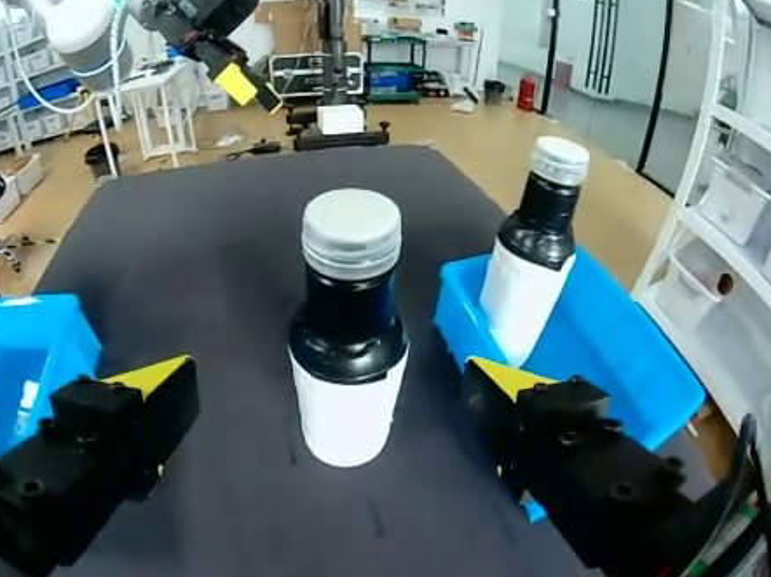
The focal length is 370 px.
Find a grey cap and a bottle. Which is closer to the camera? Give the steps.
Grey cap: pixel (353, 227), depth ~ 13.7 cm
Bottle: pixel (534, 246), depth ~ 22.9 cm
Depths: 13.7 < 22.9
Closer to the camera: grey cap
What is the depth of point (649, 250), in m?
1.64
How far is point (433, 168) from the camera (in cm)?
65.4
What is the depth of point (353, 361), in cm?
16.2
